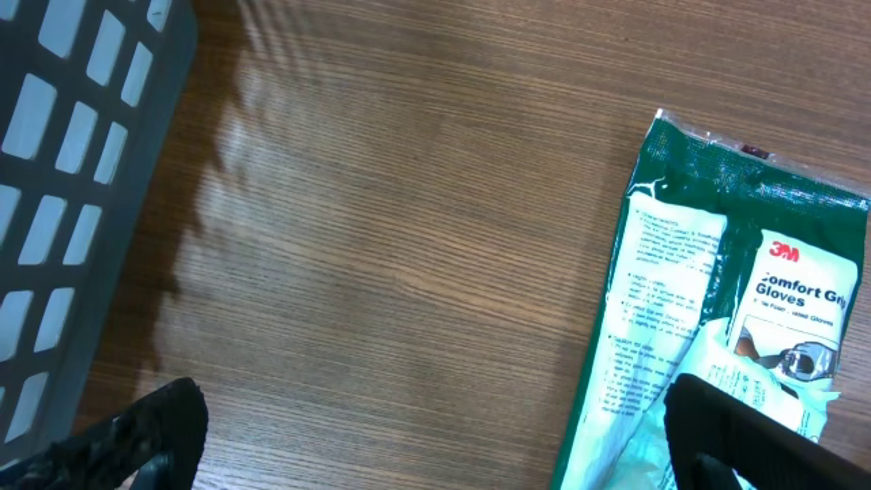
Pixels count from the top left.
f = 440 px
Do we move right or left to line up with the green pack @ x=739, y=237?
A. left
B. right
B
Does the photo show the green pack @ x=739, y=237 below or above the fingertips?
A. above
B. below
A
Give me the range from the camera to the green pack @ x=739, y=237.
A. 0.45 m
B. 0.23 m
B
